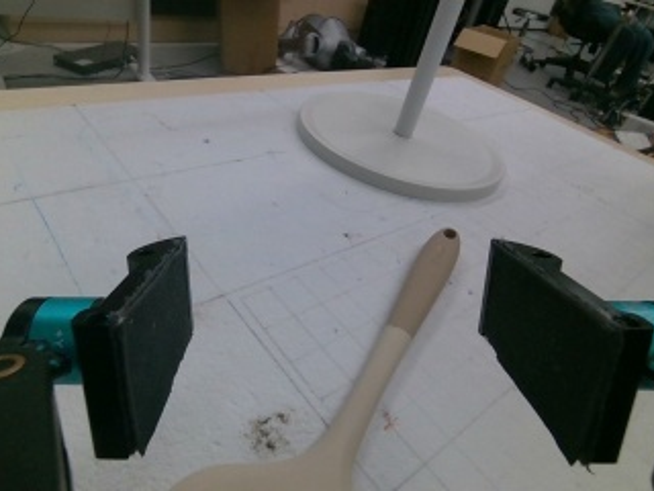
<question>Tell me how far it is between point column 70, row 187 and point column 532, row 219.
Options: 84 millimetres | 758 millimetres | 363 millimetres | 174 millimetres</question>
<answer>363 millimetres</answer>
<question>Please tell me the depth of point column 434, row 25 as seen from the camera.
Options: 786 millimetres | 1123 millimetres | 385 millimetres | 550 millimetres</question>
<answer>385 millimetres</answer>
<question>From where this photo was taken, how far away is point column 60, row 37?
Options: 2150 millimetres | 3298 millimetres</question>
<answer>2150 millimetres</answer>
<question>How far off is point column 532, row 219 from whoever took this picture?
Options: 657 millimetres | 392 millimetres | 1848 millimetres | 1102 millimetres</question>
<answer>392 millimetres</answer>
<question>Tell me whether point column 70, row 187 is closer to the camera than point column 313, row 58.
Options: Yes | No</question>
<answer>Yes</answer>
<question>What distance is point column 622, row 226 from the camera at?
Options: 268 millimetres | 169 millimetres | 424 millimetres | 670 millimetres</question>
<answer>424 millimetres</answer>
<question>Along the viewing direction, how far away is point column 107, row 442?
Options: 114 millimetres | 68 millimetres</question>
<answer>68 millimetres</answer>
